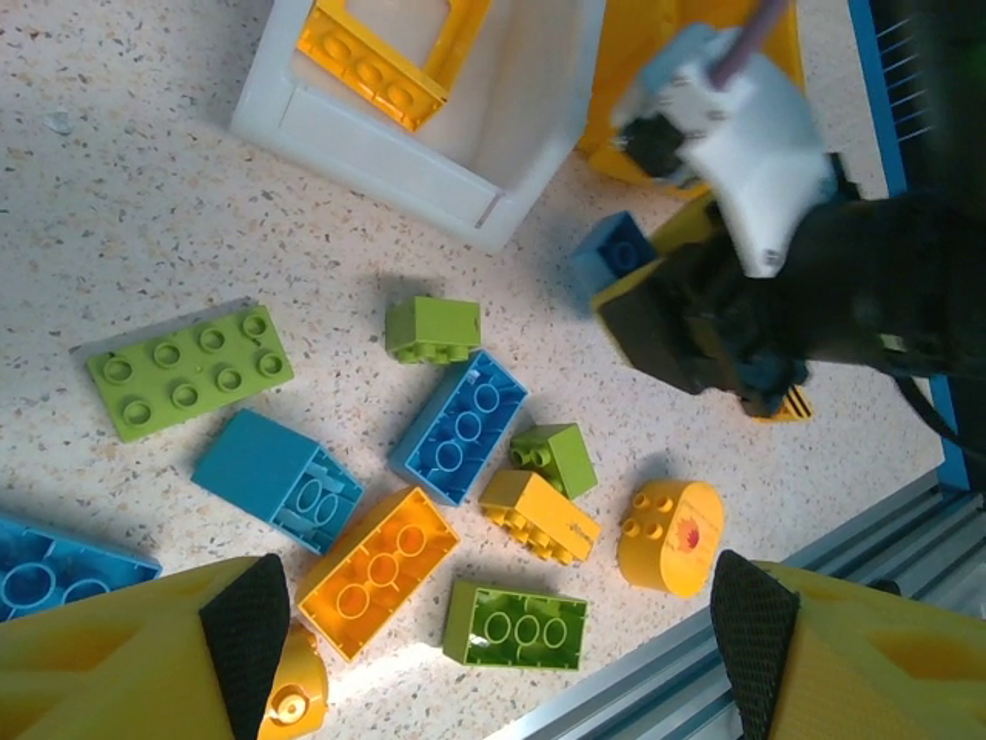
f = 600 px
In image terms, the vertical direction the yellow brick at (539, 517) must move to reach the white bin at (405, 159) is up.
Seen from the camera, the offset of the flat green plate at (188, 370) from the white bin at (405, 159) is 3 in left, 3 in down and 1 in back.
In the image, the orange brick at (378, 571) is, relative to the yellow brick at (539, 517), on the left.
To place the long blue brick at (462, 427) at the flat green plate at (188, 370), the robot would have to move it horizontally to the left in the image.
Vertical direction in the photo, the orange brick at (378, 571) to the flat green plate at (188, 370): up.
